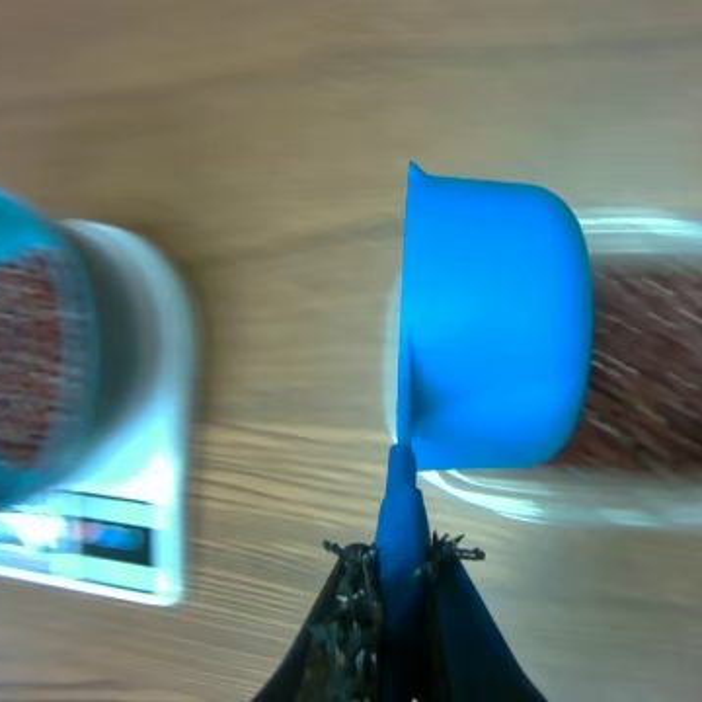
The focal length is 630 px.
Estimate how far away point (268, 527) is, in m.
0.361
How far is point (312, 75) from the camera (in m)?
0.367
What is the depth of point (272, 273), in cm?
36.8
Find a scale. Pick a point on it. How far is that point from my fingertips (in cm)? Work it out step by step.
Where the fingertips would meet: at (416, 580), depth ≈ 9.5 cm
Scale: at (92, 539), depth ≈ 37.4 cm
Ahead = object depth - fingertip depth = 37.4 - 9.5 = 27.9 cm
Right of the fingertips ≈ -19.3 cm
Down from the fingertips ≈ 7.9 cm
Distance = √(ahead² + right² + down²) = √(27.9² + (-19.3)² + 7.9²) = 34.8 cm
